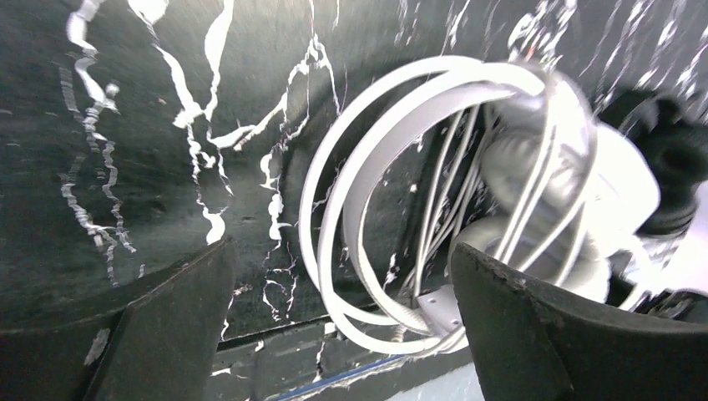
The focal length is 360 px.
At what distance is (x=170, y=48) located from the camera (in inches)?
5.74

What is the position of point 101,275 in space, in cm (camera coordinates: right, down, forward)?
(-11.7, 3.4, 17.0)

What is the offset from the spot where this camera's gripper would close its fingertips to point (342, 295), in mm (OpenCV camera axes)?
(-1, 48, 109)

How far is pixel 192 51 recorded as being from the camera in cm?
15.0

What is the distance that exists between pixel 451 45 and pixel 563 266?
142 mm

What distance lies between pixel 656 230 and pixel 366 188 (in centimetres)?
38.6

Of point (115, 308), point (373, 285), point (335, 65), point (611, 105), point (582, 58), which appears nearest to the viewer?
point (115, 308)

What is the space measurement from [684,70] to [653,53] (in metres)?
0.081

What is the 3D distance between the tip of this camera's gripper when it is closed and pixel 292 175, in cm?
6.5

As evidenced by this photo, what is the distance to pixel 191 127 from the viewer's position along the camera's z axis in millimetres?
162

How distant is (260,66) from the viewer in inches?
6.54

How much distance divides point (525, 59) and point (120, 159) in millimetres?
254

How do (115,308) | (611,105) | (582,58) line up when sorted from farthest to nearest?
(611,105), (582,58), (115,308)

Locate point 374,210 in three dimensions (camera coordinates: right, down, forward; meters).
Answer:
(0.018, 0.005, 0.239)

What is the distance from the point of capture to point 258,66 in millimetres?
166

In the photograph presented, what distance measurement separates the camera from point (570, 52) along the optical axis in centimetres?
27.0

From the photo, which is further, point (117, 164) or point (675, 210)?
point (675, 210)

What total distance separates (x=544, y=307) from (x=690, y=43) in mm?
440

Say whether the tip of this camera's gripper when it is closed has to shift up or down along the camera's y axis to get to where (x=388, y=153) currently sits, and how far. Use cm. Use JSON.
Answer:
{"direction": "up", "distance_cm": 4.1}

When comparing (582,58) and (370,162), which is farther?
(582,58)

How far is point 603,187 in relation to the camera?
0.632 feet

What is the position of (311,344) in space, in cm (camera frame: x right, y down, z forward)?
(-2.7, 10.5, 26.8)

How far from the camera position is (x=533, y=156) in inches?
7.91

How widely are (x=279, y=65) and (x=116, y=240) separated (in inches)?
4.40

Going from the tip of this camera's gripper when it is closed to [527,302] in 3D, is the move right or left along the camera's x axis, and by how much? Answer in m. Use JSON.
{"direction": "right", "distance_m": 0.046}

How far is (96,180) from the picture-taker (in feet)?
0.501
